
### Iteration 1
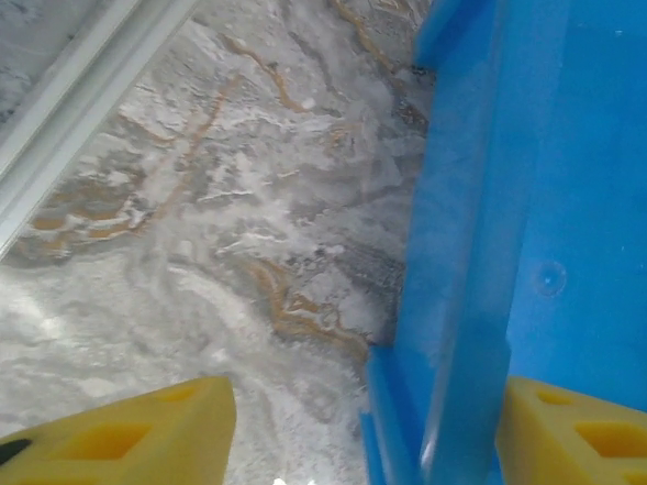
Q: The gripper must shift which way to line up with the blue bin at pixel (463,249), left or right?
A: right

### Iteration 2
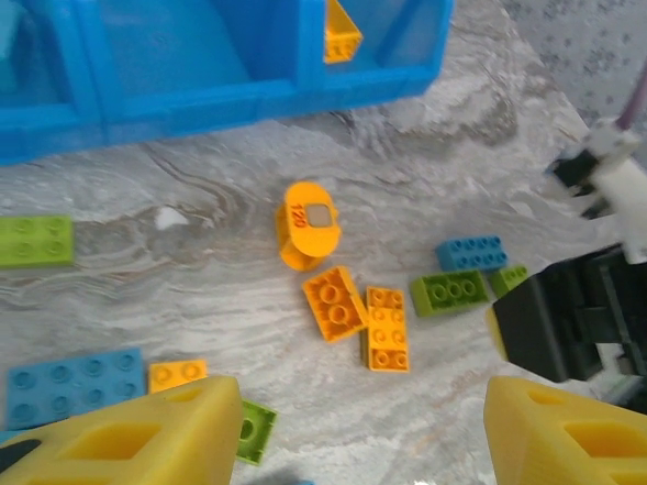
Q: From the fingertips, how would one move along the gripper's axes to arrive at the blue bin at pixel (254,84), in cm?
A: 8.2 to the left, 3.7 up and 27.3 forward
